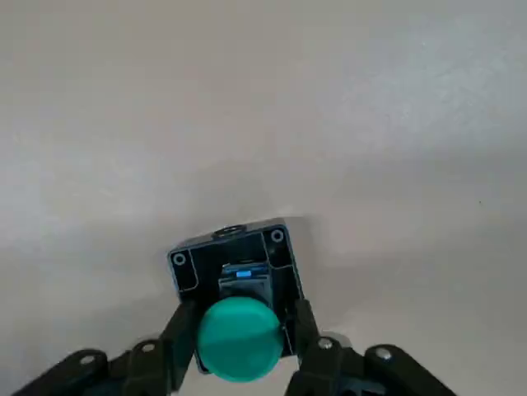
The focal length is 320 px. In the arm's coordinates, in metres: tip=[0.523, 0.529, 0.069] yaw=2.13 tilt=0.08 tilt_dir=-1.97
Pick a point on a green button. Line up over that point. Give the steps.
Green button: at (238, 337)
Going straight down, the gripper lands at: (247, 311)
Gap right in the image ~ -0.003 m
Gap up in the image ~ -0.007 m
Image right, in the arm's axes = (cos(yaw), sin(yaw)) = (cos(2.13), sin(2.13)) = (-0.531, 0.848)
Image up, in the arm's axes = (-sin(yaw), cos(yaw)) = (-0.848, -0.531)
Move = gap right * image right + gap up * image up = -0.003 * (-0.531, 0.848) + (-0.007) * (-0.848, -0.531) = (0.008, 0.001) m
Target = tip + move = (0.523, 0.529) + (0.008, 0.001) = (0.531, 0.530) m
Length of the move = sqrt(0.008**2 + 0.001**2) = 0.008 m
Already lined up (within 0.02 m)? 0.008 < 0.02, so yes
